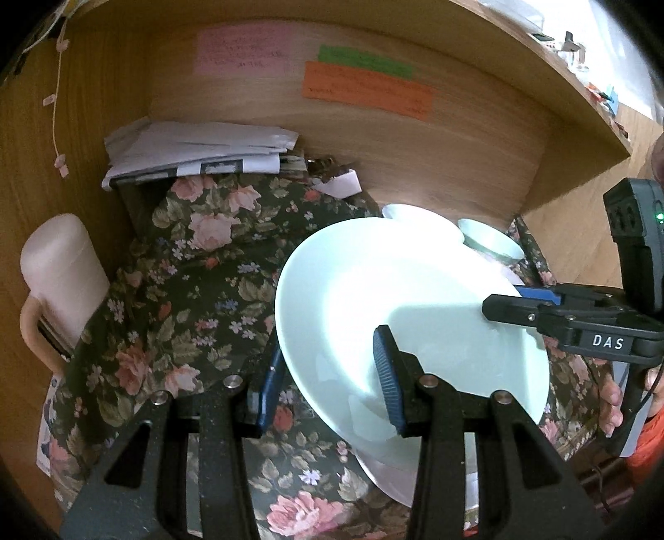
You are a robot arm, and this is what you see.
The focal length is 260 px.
Input: Need to know how much deeper the floral cloth located at (186, 274) is than the surface at (474, 314). I need it in cm.
Output: 11.9
Input: Which lies at a shorter distance from the camera: the pale green plate located at (398, 308) or the surface at (280, 294)?
Output: surface at (280, 294)
Input: Determine whether the surface at (178, 310) is positioned at a distance of less than 10 cm from the camera. Return a boolean.
Output: False
Input: Compute the depth of the surface at (225, 251) in camera coordinates. I need it in cm.
Output: 31.3
Input: In this image, which is closer: the surface at (321, 122) or the surface at (448, 266)?
Output: surface at (448, 266)
